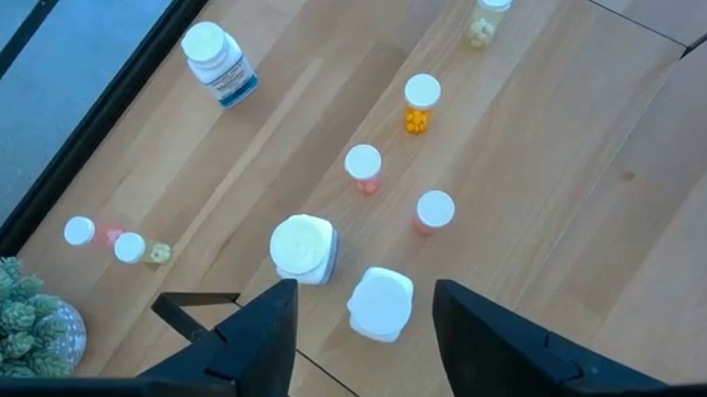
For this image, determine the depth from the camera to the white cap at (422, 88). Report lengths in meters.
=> approximately 0.31 meters
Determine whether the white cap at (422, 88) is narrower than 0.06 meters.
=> yes
